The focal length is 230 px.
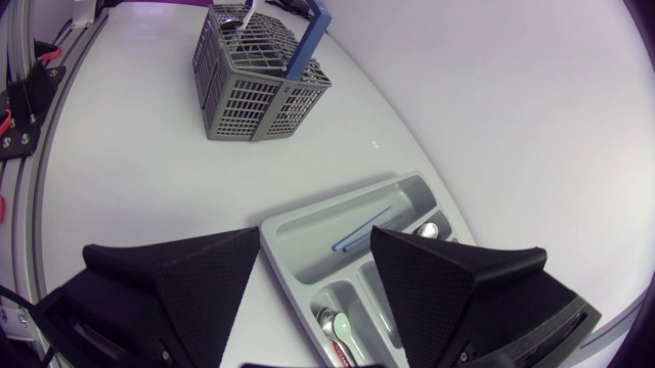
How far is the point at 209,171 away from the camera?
0.872 ft

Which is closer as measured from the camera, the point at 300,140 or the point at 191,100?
the point at 191,100

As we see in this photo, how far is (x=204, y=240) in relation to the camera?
0.070 m

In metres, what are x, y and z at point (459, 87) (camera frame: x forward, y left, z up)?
(0.594, -0.438, 0.265)

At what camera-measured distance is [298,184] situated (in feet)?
1.097

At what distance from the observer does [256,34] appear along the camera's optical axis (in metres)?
0.278

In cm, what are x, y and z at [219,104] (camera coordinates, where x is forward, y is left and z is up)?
(25.3, 11.8, 8.1)

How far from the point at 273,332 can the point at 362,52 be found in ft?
3.118

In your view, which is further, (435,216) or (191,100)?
(435,216)

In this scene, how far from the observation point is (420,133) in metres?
0.718

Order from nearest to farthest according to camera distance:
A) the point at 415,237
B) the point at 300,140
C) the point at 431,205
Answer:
the point at 415,237, the point at 300,140, the point at 431,205

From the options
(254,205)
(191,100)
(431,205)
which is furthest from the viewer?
(431,205)

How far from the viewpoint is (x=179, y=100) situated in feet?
0.972

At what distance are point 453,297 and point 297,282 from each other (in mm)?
189

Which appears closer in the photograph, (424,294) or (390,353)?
(424,294)

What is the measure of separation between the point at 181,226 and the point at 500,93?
78.7 centimetres

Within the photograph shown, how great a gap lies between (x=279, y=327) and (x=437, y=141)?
2.252ft

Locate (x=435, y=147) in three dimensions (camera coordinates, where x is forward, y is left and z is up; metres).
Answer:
(0.682, -0.378, 0.080)

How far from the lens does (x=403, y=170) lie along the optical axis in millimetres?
543

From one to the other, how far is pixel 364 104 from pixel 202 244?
641 mm

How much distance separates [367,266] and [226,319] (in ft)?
0.755

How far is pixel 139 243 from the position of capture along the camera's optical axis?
0.172 metres

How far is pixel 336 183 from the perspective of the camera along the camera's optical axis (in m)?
0.380
